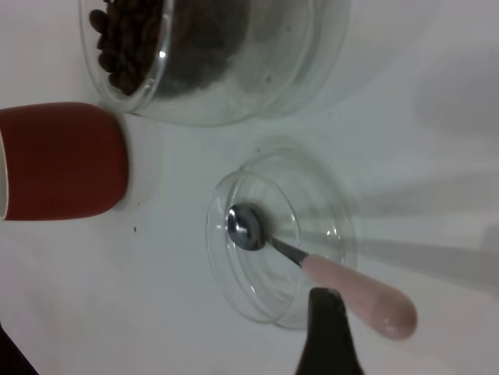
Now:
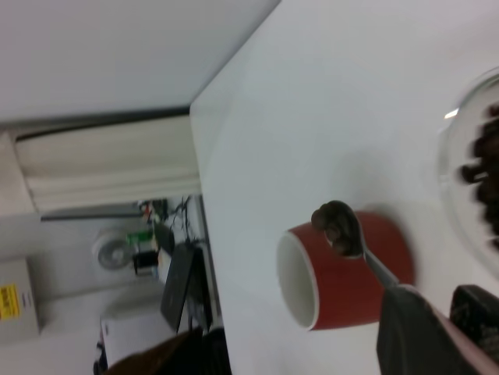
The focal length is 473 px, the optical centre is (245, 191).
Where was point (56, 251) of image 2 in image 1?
out of view
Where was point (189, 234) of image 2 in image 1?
out of view
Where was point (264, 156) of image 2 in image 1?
[22, 64]
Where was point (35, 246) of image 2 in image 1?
out of view
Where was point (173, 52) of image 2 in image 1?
out of view
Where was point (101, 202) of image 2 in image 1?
out of view
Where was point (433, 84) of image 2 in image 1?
out of view
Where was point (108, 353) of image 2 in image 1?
out of view
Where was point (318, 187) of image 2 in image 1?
[63, 92]
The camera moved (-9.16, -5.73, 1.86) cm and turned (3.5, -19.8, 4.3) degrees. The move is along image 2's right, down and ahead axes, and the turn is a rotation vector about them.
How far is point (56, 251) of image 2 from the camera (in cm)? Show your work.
Match in image 1: out of view, so can't triangulate
Estimated depth ≈ 281.6 cm
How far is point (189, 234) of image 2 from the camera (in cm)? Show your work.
Match in image 1: out of view, so can't triangulate
Estimated depth ≈ 163.5 cm
